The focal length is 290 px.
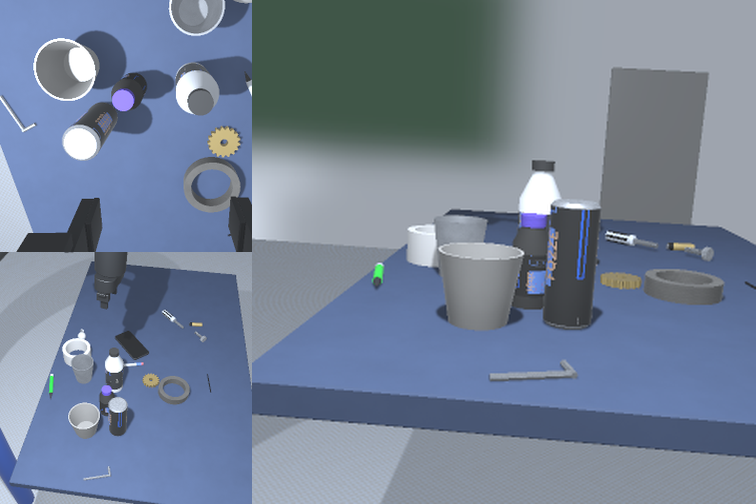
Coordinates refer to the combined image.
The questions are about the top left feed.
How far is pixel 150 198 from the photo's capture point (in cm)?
56.9

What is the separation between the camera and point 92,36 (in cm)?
48.8

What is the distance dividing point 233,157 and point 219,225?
0.151 metres

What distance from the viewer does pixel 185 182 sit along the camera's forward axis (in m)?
0.520

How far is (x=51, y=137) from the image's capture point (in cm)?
56.0

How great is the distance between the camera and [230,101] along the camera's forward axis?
48.3 cm

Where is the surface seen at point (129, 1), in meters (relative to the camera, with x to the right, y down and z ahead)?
(0.007, -0.199, 0.460)

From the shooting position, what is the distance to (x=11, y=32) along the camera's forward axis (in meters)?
0.509

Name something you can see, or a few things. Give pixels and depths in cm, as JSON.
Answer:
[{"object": "can", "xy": [89, 131], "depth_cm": 39.7}, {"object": "gear", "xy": [220, 136], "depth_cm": 49.5}, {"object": "bottle", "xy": [194, 83], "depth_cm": 34.9}, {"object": "cup", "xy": [197, 6], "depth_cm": 44.1}]

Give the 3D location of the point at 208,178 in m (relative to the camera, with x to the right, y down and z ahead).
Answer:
(0.158, 0.100, 0.536)

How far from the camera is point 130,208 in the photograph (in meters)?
0.584

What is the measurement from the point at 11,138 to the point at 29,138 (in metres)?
0.036

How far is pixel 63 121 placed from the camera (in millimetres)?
546
